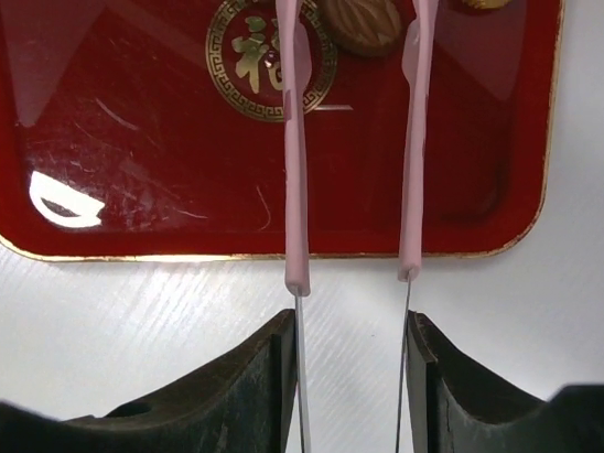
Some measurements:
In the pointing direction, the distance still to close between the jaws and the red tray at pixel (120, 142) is 9.1 cm.
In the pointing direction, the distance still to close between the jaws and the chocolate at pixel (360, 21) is 11.8 cm.
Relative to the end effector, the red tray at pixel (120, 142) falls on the left.
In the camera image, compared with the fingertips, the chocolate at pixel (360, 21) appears higher.
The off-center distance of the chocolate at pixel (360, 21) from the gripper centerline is 0.1 cm right.
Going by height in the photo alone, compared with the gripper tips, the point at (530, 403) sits lower.
